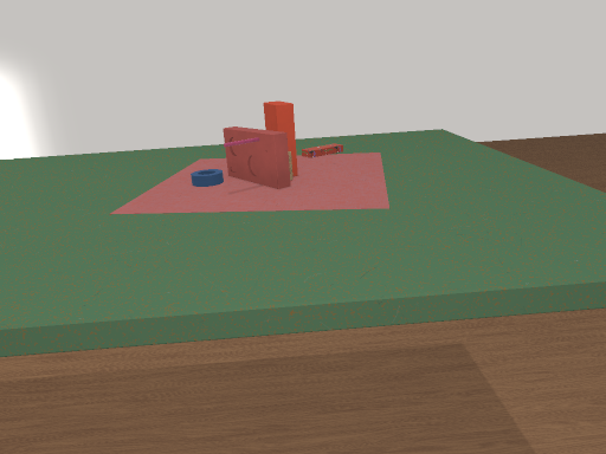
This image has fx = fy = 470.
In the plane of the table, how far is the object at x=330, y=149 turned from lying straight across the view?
~33 degrees

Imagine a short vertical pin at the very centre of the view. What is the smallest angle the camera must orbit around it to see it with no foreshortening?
~19 degrees

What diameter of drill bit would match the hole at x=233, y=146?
~3 cm

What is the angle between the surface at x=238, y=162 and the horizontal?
~89 degrees

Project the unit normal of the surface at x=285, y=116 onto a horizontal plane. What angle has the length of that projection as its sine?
~90 degrees

